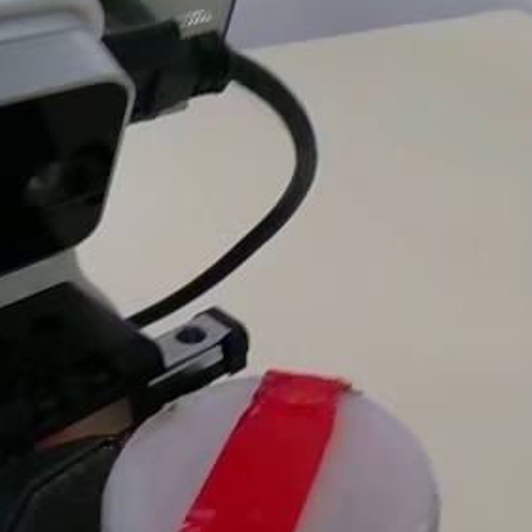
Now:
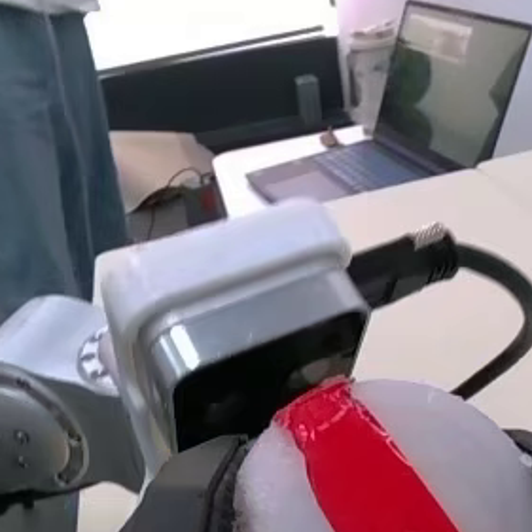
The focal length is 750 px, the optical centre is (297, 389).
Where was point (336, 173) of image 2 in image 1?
hidden
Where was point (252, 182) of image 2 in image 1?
out of view
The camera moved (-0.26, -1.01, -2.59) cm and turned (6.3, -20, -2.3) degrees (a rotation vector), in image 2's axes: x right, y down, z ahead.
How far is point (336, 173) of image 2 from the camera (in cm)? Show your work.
Match in image 1: hidden, so can't triangulate
Estimated depth ≈ 112.0 cm
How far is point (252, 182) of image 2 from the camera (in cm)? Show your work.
Match in image 1: out of view, so can't triangulate
Estimated depth ≈ 114.8 cm
